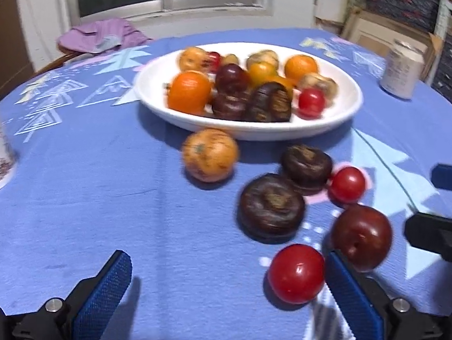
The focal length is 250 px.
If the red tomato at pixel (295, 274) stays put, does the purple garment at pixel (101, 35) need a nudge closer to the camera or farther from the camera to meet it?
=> Closer.
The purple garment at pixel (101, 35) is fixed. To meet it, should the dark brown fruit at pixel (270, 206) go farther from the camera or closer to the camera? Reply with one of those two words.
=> Farther.
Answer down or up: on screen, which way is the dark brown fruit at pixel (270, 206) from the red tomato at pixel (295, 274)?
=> Up.
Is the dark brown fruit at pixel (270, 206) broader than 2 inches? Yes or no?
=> No.
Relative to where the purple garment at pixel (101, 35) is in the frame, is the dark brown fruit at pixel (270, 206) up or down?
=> Down.
